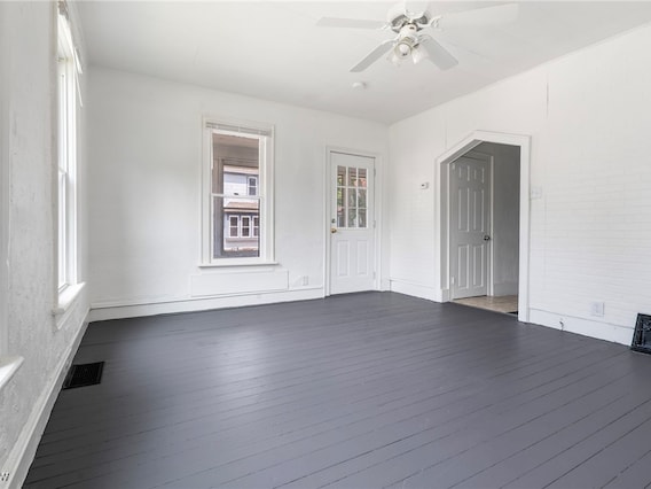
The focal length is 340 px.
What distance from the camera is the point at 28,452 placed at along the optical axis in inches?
55.6

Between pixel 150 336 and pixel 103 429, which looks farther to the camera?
pixel 150 336

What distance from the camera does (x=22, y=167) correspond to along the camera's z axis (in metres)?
1.40

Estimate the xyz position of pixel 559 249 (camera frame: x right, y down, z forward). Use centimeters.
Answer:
(248, 5, 376)

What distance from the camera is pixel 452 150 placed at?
490 centimetres

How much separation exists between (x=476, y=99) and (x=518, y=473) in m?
4.35

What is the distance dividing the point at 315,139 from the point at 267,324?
2.94m

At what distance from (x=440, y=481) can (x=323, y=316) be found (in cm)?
285

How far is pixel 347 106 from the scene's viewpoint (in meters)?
5.10

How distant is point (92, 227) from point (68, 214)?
1093 mm

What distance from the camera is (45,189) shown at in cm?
176

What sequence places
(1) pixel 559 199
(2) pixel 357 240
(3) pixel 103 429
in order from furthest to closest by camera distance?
(2) pixel 357 240 → (1) pixel 559 199 → (3) pixel 103 429

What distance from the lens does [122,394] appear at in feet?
6.97

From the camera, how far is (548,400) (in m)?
2.18

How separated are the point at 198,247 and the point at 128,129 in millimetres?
1608

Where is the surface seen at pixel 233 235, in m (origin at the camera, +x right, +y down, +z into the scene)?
(-1.29, -0.12, 4.72)

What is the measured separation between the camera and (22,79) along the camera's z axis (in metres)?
1.42

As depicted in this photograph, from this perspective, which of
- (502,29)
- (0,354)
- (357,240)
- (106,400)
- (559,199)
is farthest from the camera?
(357,240)

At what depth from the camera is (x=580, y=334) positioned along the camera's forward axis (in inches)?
141

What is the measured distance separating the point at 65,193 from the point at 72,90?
0.88 meters

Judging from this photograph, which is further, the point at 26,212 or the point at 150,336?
the point at 150,336

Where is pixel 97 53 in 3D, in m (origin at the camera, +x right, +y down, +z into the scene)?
(-2.39, -2.00, 3.51)
